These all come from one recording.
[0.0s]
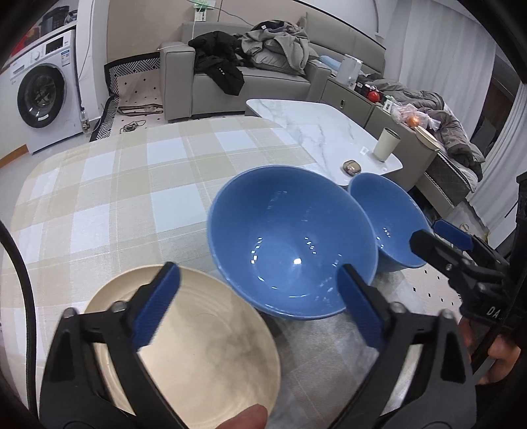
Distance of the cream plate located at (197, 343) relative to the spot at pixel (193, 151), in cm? Around 40.5 centimetres.
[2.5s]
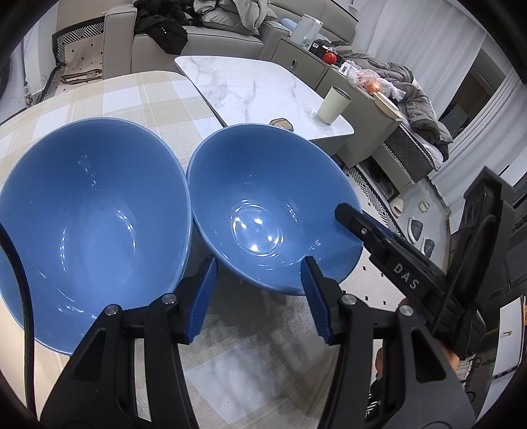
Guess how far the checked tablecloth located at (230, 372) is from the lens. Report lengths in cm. Around 16.9 centimetres.
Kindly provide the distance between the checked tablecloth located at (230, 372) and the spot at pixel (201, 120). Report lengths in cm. Around 41.7 centimetres.
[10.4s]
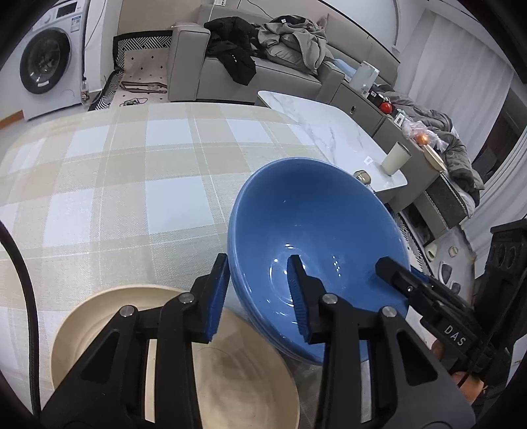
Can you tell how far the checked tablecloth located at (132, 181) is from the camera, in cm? Around 28.5 centimetres.
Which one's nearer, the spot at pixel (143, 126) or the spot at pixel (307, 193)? The spot at pixel (307, 193).
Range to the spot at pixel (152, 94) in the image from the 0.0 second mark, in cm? Around 199.9 centimetres.
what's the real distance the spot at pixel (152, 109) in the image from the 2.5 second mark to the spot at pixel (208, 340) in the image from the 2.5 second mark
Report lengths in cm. Around 41.4 centimetres.
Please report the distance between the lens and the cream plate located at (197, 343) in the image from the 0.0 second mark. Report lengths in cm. Around 20.2 centimetres.
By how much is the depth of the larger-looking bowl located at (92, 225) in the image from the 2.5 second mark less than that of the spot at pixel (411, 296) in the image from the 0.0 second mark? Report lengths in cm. 12.9 centimetres.
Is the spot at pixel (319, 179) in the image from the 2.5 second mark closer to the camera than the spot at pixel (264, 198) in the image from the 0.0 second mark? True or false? True.
